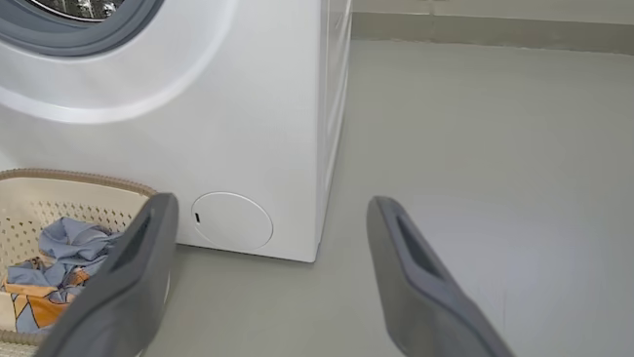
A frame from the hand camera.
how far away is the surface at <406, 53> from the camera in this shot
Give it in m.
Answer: About 1.100 m
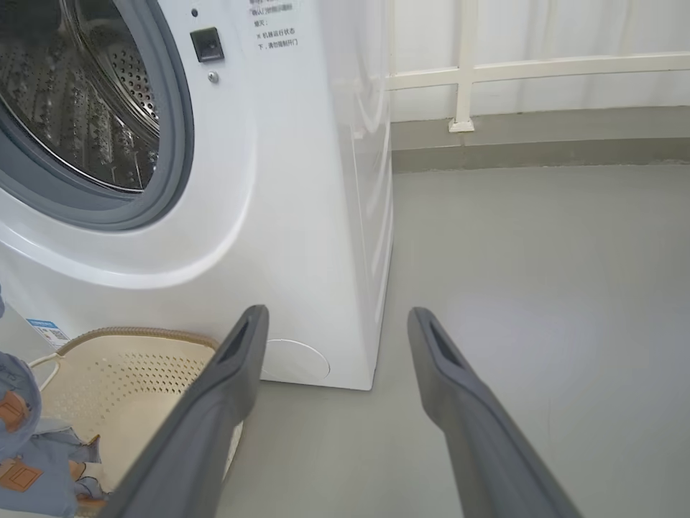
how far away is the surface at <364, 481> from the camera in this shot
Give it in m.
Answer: About 0.413 m
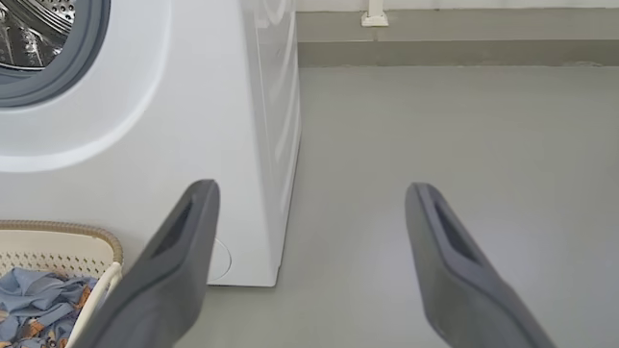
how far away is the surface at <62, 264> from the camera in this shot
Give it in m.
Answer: About 0.590 m
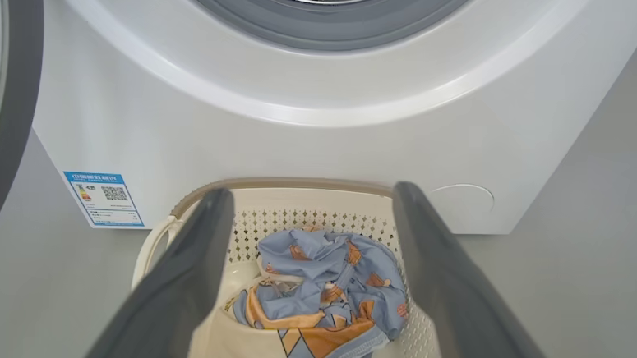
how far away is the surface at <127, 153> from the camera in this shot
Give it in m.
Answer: About 0.420 m
